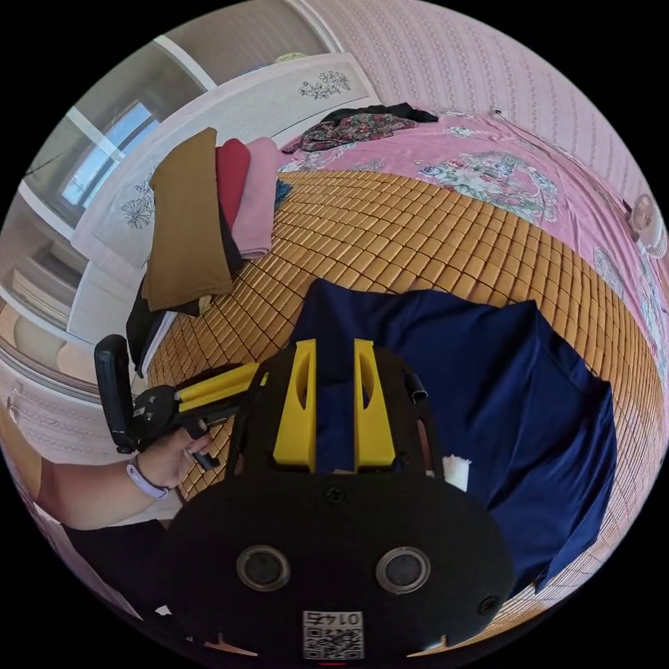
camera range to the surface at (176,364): 13.7 in
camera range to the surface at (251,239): 12.2 in
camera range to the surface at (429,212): 10.2 in
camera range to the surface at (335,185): 14.6 in
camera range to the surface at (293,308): 10.9 in
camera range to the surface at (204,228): 10.0 in
